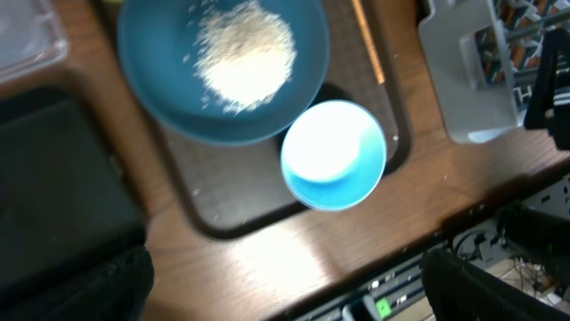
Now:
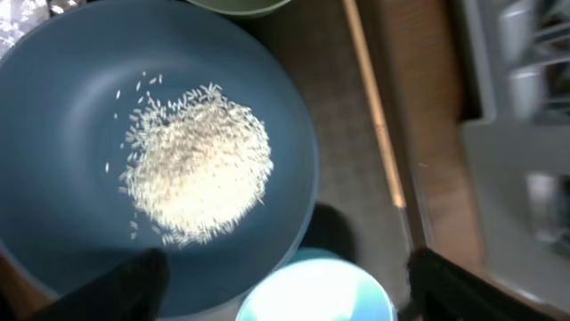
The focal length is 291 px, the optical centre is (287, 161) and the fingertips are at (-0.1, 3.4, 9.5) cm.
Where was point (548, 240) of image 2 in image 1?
[475, 84]
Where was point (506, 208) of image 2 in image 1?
[451, 73]
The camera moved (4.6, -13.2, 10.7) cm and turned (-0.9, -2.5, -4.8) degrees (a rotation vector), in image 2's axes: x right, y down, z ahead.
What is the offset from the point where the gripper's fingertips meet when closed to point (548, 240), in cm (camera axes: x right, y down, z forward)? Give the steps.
Match in image 1: (475, 84)
Lens distortion: small
With the camera's turn undone = (475, 84) rotated by (0.9, 2.5, 4.8) degrees = (501, 94)
Shift in y = 94 - 240 = -146 px
Pixels from centre = 94 - 161 = -67 px
Depth = (focal length × move down - pixels from centre × move ahead) / shift = (291 × (-13.2) - (-67) × 10.7) / (-146) = (-3841.2 - (-716.9)) / (-146) = -3124.3 / (-146) = 21.4 cm
Right of the camera ≈ 19.5 cm
Down from the camera ≈ 5.9 cm
Offset = (right, down, depth) - fingertips = (19.5, 5.9, 21.4) - (-0.1, 3.4, 9.5) = (19.6, 2.5, 11.9) cm
Between the fingers? no
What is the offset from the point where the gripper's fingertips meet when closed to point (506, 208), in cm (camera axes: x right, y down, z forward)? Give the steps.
Match in image 1: (451, 73)
Lens distortion: small
With the camera's turn undone = (451, 73) rotated by (0.9, 2.5, 4.8) degrees = (476, 81)
Shift in y = 81 - 208 = -127 px
Pixels from centre = 81 - 161 = -80 px
Depth = (focal length × move down - pixels from centre × move ahead) / shift = (291 × (-13.2) - (-80) × 10.7) / (-127) = (-3841.2 - (-856)) / (-127) = -2985.2 / (-127) = 23.5 cm
Right of the camera ≈ 17.9 cm
Down from the camera ≈ 3.8 cm
Offset = (right, down, depth) - fingertips = (17.9, 3.8, 23.5) - (-0.1, 3.4, 9.5) = (18.0, 0.4, 14.0) cm
Between the fingers? no
